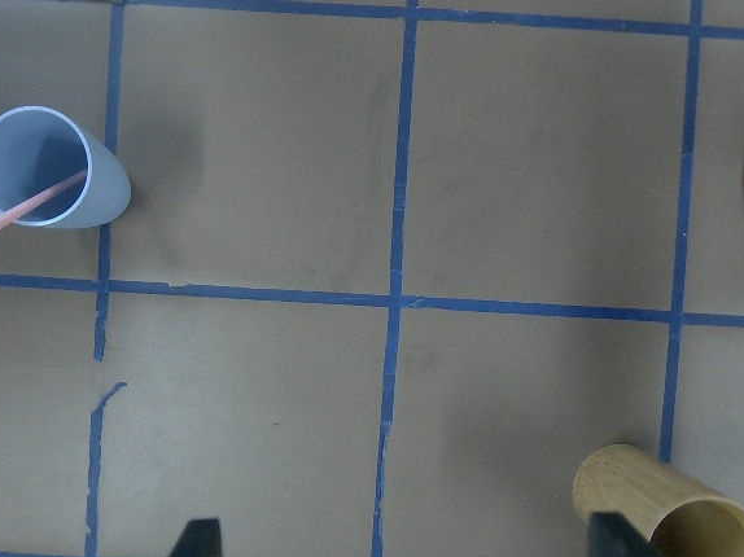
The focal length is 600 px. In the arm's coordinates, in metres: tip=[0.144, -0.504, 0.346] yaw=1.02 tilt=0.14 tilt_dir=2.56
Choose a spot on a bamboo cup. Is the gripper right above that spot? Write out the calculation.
Bamboo cup: pixel (707, 534)
Where the gripper would land: (371, 389)
Gap right in the image ≈ 0.240 m
Gap up in the image ≈ -0.104 m
Image right, in the arm's axes = (cos(yaw), sin(yaw)) = (cos(1.02), sin(1.02)) = (0.523, 0.852)
Image up, in the arm's axes = (-sin(yaw), cos(yaw)) = (-0.852, 0.523)
Move = gap right × image right + gap up × image up = 0.240 × (0.523, 0.852) + (-0.104) × (-0.852, 0.523) = (0.214, 0.150) m
New position = tip + move = (0.144, -0.504) + (0.214, 0.150) = (0.358, -0.354) m
Distance to move = √(0.214² + 0.150²) = 0.261 m
Lined up (within 0.02 m)? 0.261 ≥ 0.02, so no
